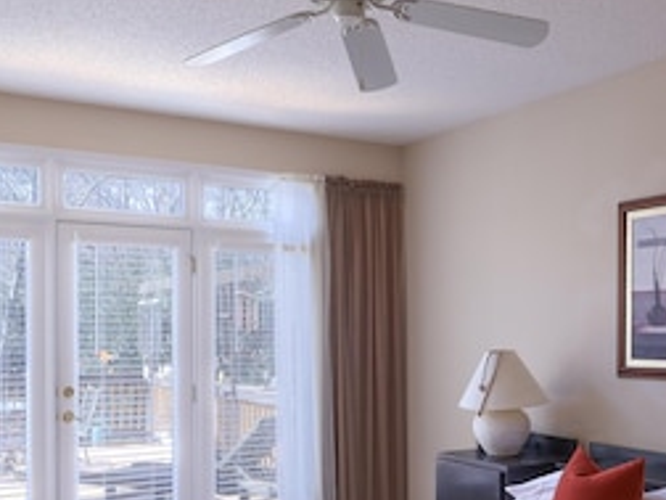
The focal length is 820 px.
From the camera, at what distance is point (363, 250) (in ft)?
18.1

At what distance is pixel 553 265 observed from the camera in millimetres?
4532

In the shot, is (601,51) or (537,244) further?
(537,244)

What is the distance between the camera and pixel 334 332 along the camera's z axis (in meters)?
5.35

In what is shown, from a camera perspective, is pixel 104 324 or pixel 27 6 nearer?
pixel 27 6

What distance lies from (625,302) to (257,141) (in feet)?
8.00

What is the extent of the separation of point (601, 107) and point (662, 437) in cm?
169

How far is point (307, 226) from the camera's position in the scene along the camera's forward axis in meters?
5.34

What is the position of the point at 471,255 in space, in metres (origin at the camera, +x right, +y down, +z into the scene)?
(0.86, 0.05, 5.13)

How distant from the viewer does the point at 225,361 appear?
5104mm

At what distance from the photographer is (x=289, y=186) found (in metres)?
5.32

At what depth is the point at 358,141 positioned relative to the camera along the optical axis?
5.63m

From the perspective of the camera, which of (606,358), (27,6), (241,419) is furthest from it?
(241,419)

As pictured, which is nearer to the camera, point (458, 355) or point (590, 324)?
point (590, 324)

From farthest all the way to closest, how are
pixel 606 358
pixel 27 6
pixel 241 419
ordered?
pixel 241 419 > pixel 606 358 > pixel 27 6

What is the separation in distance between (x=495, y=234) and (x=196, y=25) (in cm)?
225

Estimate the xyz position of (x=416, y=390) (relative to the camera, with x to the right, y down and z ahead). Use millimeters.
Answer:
(566, 962, 5537)

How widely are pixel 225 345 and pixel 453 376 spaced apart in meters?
1.46

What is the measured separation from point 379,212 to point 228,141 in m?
1.13

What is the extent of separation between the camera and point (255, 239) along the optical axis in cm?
527

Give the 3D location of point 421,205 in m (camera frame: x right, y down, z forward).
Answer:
(0.59, -0.28, 5.60)

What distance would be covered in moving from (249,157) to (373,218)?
3.10ft

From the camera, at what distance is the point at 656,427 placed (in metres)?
3.90
